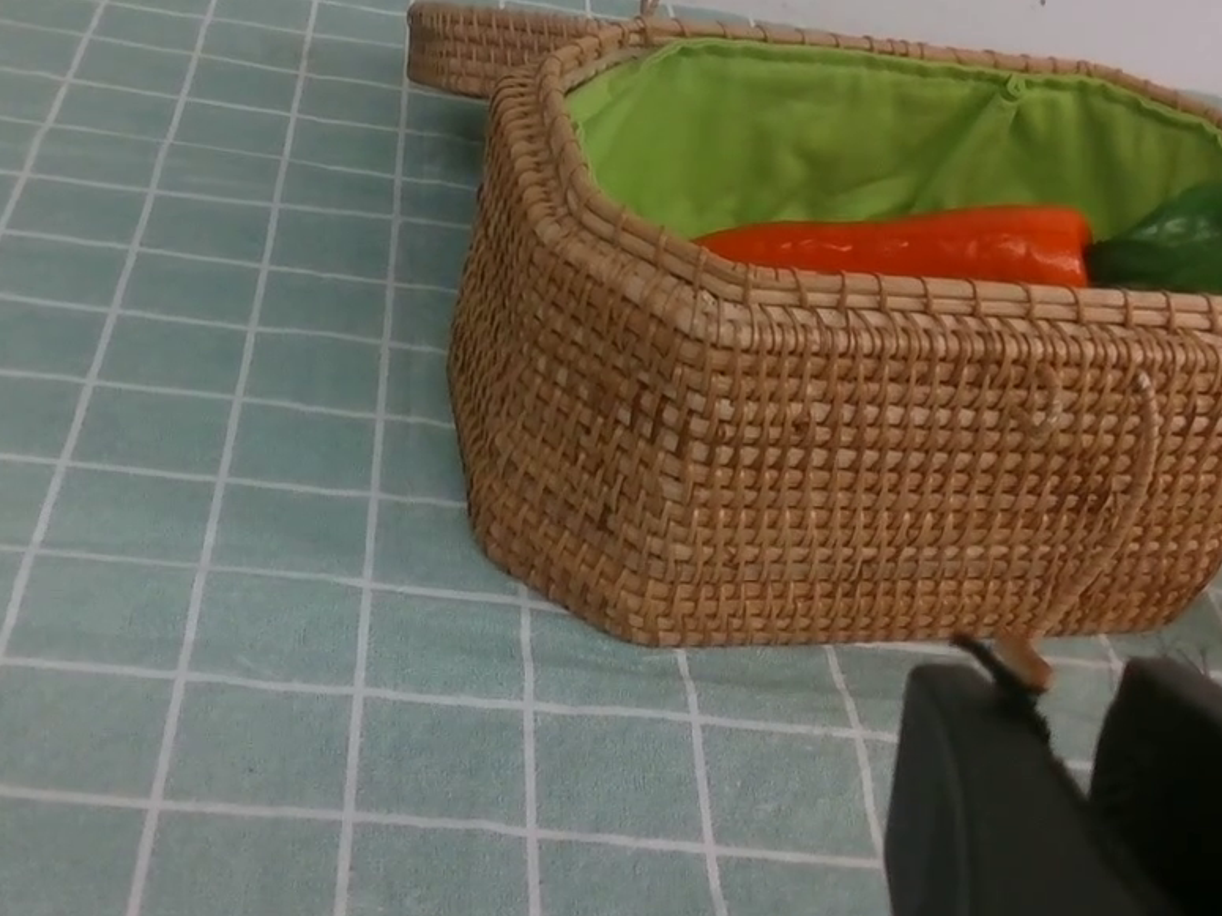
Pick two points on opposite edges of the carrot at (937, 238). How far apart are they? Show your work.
True size ≈ 11.5 cm
Edges: (736, 227), (1087, 247)
Size in the image = sqrt((1087 - 736)^2 + (247 - 227)^2) = 352 px
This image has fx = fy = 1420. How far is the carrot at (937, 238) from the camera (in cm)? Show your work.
Depth = focal length * true size / size in the image = 1420 * 11.5 / 352 = 46.4 cm
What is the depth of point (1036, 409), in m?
0.38
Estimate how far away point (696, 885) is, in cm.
36.9
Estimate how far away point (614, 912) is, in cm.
35.9
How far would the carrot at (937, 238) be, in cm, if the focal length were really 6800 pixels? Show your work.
Depth = focal length * true size / size in the image = 6800 * 11.5 / 352 = 222.2 cm
